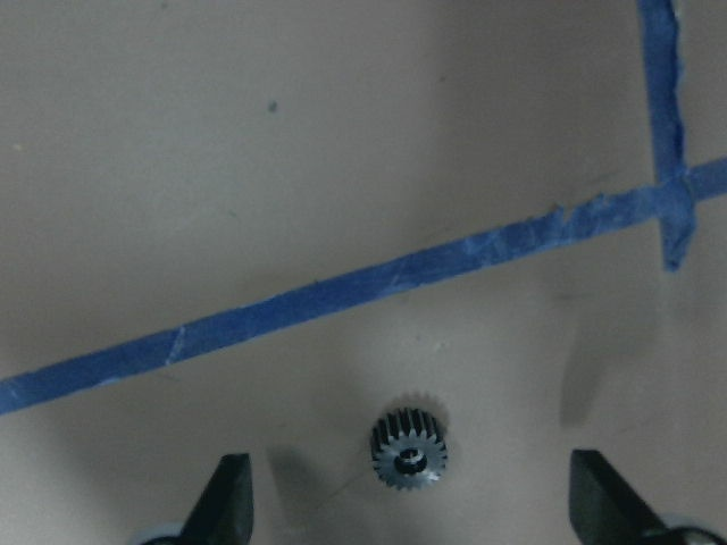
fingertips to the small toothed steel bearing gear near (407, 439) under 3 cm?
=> Yes.
